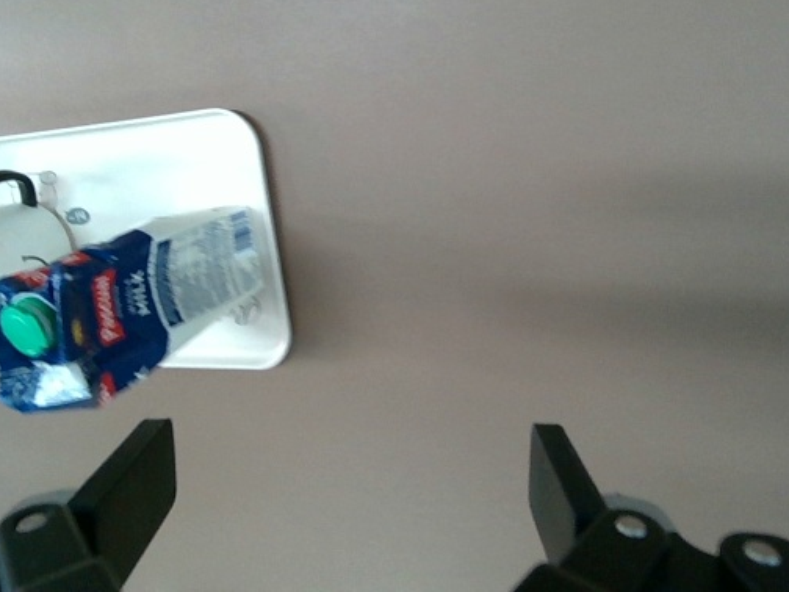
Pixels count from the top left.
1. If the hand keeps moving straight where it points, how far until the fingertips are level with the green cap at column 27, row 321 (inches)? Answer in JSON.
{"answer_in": 6}
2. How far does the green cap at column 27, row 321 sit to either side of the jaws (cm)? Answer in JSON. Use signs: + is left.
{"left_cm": 19}
